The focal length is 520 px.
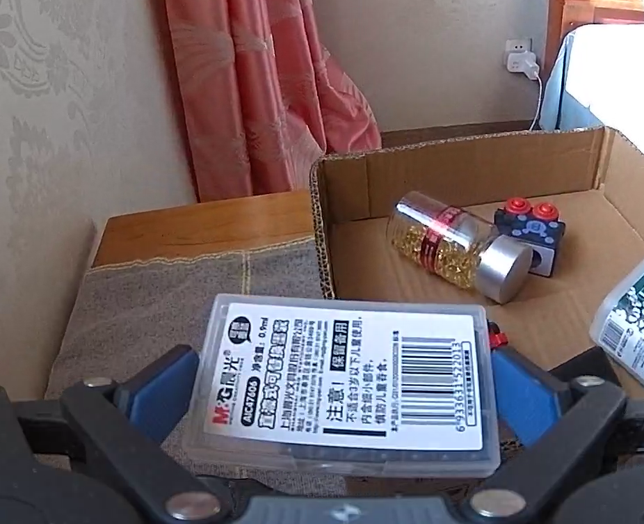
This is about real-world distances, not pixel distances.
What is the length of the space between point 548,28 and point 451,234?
124.1 centimetres

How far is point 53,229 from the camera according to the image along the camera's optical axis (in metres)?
0.384

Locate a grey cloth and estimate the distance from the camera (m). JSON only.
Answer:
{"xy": [156, 305], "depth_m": 0.369}

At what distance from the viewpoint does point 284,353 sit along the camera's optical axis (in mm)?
147

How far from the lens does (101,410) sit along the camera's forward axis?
8.9 centimetres

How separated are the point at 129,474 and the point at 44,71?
41.2 cm

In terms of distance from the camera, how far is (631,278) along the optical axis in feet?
0.872

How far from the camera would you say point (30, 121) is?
0.350 m

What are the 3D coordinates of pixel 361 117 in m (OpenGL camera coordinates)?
(0.095, 0.353, -1.239)

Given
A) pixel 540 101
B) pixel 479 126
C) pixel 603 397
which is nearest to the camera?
pixel 603 397

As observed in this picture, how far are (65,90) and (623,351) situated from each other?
483 millimetres

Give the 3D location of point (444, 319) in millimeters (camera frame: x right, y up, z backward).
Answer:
(36, -17, -152)

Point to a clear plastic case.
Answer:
(352,362)

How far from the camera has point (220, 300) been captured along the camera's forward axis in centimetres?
15.9

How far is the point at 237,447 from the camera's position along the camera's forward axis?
129mm

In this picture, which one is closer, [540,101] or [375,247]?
[375,247]

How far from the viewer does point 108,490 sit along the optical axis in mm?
62

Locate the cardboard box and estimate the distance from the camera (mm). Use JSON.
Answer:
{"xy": [456, 166], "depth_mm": 390}

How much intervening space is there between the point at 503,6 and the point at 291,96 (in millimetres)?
753

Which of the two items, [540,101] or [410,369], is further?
[540,101]
